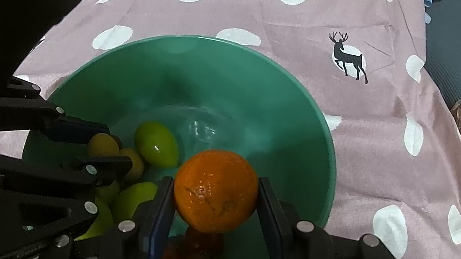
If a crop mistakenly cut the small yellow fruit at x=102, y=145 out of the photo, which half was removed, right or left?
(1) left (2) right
1
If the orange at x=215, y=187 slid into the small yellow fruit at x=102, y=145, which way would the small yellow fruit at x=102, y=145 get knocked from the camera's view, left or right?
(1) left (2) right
1
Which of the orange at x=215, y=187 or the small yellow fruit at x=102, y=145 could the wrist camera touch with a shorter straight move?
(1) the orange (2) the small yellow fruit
1
